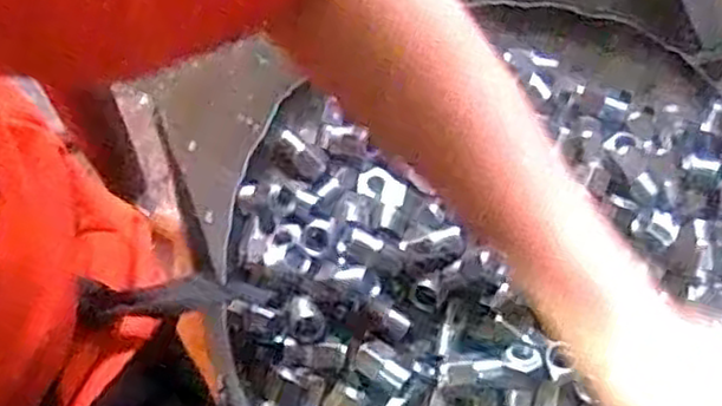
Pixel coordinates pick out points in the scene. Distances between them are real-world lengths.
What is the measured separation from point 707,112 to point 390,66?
353 mm

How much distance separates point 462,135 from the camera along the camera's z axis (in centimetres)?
32.9

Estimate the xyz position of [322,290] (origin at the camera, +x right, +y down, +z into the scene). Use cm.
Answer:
(-2.5, 5.6, 53.2)

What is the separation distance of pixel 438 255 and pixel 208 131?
60.4 centimetres

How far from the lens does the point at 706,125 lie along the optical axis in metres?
0.59

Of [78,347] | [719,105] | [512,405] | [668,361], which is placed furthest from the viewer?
[719,105]

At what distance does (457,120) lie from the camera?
330 millimetres

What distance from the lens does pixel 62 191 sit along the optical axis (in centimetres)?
45.0

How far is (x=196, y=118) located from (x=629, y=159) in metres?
0.64

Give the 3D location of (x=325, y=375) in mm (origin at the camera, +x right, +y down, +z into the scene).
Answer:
(-22, 110, 528)

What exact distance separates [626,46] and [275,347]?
13.27 inches

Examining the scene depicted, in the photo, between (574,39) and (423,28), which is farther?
(574,39)

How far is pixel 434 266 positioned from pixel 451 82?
217mm

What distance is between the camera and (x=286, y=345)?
52.8cm

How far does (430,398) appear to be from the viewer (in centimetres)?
52.8

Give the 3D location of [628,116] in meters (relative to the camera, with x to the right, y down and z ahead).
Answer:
(0.194, -0.063, 0.606)

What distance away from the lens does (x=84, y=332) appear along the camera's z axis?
0.45 metres

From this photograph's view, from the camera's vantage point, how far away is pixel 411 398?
529mm

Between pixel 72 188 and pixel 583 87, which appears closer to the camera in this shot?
pixel 72 188

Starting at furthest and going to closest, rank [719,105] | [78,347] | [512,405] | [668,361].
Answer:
[719,105] > [512,405] > [78,347] > [668,361]

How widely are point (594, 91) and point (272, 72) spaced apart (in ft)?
1.80

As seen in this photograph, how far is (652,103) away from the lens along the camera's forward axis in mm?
609

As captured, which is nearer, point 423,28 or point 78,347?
point 423,28
